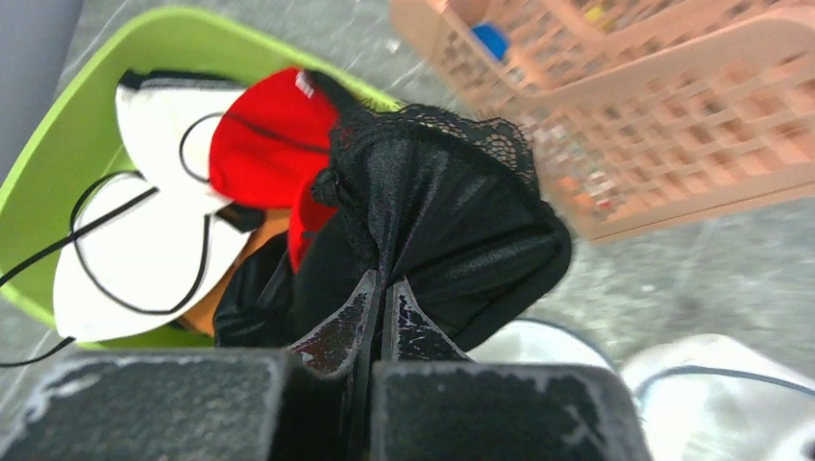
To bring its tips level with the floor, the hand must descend 26 cm.
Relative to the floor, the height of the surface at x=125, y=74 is 8 cm.
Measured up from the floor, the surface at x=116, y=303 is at 9 cm.
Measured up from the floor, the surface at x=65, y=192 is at 5 cm.
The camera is 41 cm above the floor.
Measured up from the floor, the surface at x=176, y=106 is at 5 cm.
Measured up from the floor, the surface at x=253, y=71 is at 5 cm.
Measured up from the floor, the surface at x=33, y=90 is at 0 cm.
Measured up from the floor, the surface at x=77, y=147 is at 6 cm.
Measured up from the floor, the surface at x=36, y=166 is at 8 cm.
